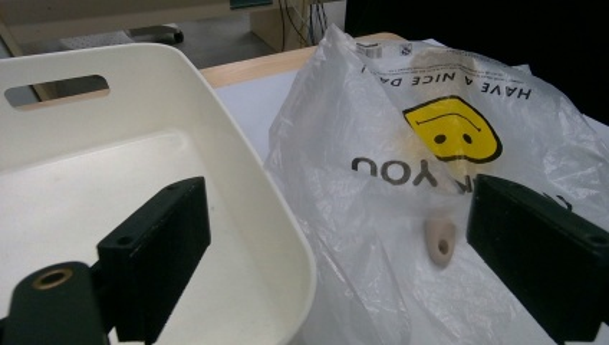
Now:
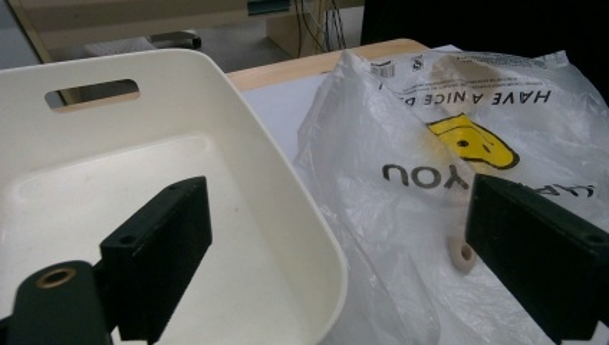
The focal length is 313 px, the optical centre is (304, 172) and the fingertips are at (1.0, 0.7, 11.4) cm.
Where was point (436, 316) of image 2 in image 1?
[409, 312]
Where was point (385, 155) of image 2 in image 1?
[357, 146]
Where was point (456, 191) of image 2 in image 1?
[425, 188]
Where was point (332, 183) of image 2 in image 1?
[301, 177]
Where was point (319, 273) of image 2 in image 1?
[287, 272]
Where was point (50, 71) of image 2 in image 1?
[12, 66]
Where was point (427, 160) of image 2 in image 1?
[399, 153]
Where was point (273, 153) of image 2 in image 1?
[246, 151]
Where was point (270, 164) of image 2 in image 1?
[241, 163]
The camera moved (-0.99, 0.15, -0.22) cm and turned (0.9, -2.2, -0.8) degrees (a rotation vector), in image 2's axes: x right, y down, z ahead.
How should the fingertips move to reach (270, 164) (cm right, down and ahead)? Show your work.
Same point in image 1: (241, 163)
Lens distortion: small
With the camera's turn undone = (241, 163) rotated by (-0.9, 2.2, 0.8) degrees = (254, 167)
Disparity in x = 254 - 270 = -16 px
Pixels from centre = 254 - 304 = -50 px
Depth = (focal length × move right - pixels from centre × move ahead) / disparity = (313 × (-0.99) - (-50) × (-0.22)) / (-16) = (-309.87 - 11) / (-16) = -320.87 / (-16) = 20.1 cm
Right of the camera = (x - centre x) × depth / focal length = (270 - 304) × 20.1 / 313 = -2.2 cm
Down from the camera = (y - centre y) × depth / focal length = (164 - 172) × 20.1 / 313 = -0.5 cm
Offset = (right, down, depth) - fingertips = (-2.2, -0.5, 20.1) - (1.0, 0.7, 11.4) = (-3.2, -1.2, 8.7) cm
Is that point where the fingertips would close? no
